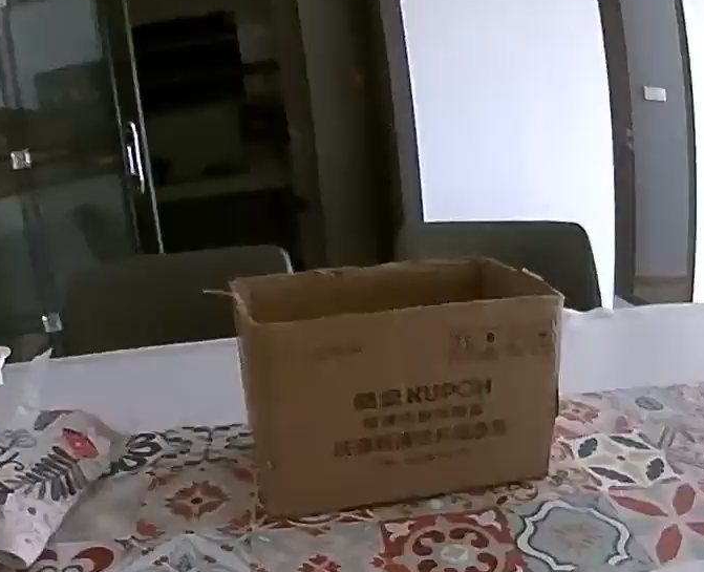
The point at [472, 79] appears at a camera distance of 66 inches.
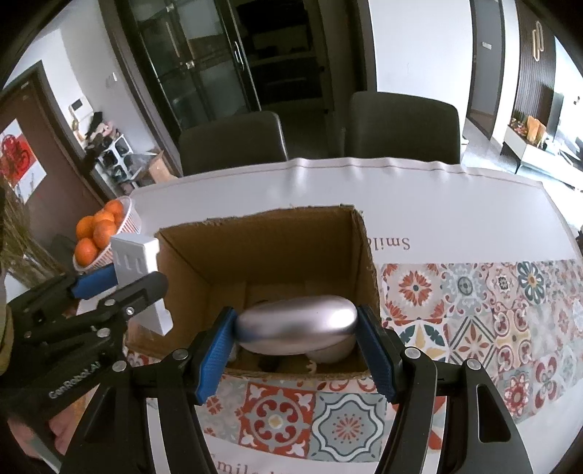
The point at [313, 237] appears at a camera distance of 9 inches.
